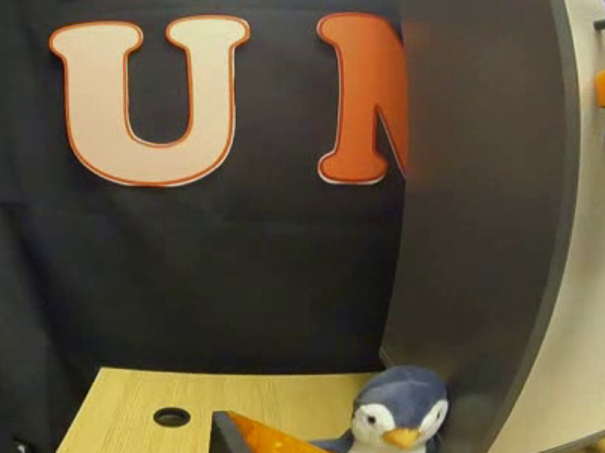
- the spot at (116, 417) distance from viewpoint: 63.7 cm.
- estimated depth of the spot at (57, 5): 65.5 cm.
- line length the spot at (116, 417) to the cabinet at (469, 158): 62.0 cm.
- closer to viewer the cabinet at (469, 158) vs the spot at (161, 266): The cabinet at (469, 158).
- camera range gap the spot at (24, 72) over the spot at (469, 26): 22.9 cm.
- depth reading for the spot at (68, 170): 73.8 cm.
